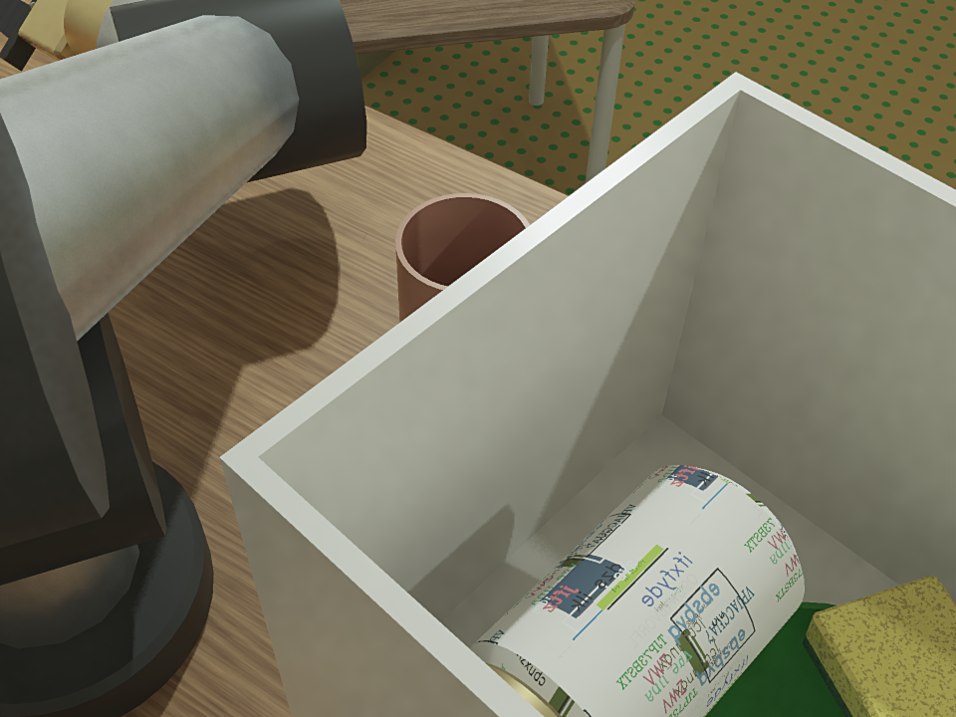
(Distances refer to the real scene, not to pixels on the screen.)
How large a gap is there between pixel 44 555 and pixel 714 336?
12.33 inches

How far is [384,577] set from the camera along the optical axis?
0.315 m

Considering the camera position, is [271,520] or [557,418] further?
[557,418]

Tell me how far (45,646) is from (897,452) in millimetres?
382

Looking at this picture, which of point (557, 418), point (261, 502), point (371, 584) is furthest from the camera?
point (557, 418)

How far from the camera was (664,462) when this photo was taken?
0.602 meters

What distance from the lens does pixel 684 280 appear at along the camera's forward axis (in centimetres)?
52.8

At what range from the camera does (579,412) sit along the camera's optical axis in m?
0.523

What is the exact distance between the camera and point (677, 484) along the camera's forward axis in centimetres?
44.8

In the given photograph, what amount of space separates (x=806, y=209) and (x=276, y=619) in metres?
0.261

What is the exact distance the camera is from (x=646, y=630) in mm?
403

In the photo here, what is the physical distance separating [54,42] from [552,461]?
39.0 centimetres

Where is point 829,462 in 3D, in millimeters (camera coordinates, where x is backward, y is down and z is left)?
(-544, 49, -167)

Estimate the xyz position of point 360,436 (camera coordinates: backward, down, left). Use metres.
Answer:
(-0.380, 0.026, 0.039)

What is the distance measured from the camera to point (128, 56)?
0.434 metres

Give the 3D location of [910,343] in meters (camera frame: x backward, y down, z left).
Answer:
(-0.465, -0.006, -0.175)

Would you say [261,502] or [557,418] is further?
[557,418]

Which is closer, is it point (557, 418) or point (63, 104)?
point (63, 104)

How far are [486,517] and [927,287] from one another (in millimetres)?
207

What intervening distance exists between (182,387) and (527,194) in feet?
0.821

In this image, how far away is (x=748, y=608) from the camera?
16.64 inches

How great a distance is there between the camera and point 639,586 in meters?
0.412

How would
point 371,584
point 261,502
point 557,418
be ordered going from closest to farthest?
point 371,584, point 261,502, point 557,418
